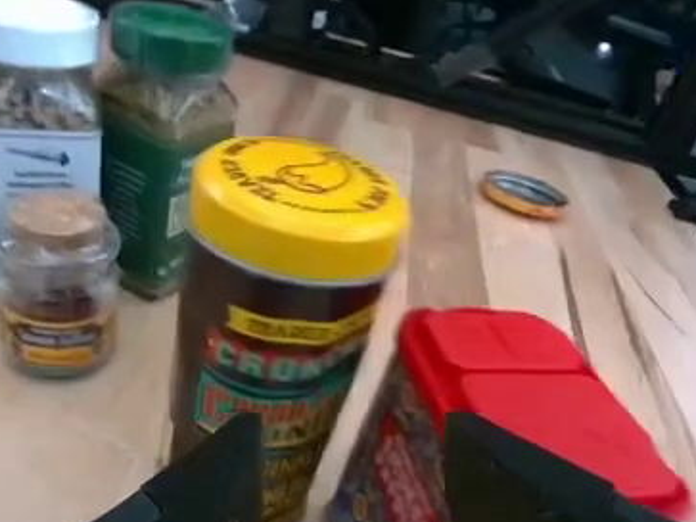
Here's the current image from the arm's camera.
> Gripper needs to face the yellow-lid jar located at <292, 329>. What's the shift across and up/down?
Left 0.8 cm and up 0.9 cm
> Do we move right or left to line up with the red tin located at <535, 390>?
Right
> From the tips of the fingers, how far forward along the approach axis is the yellow-lid jar located at <292, 329>?
3.5 cm
> gripper pushed 5 cm where it points... still short of the red tin located at <535, 390>? True or false?
False
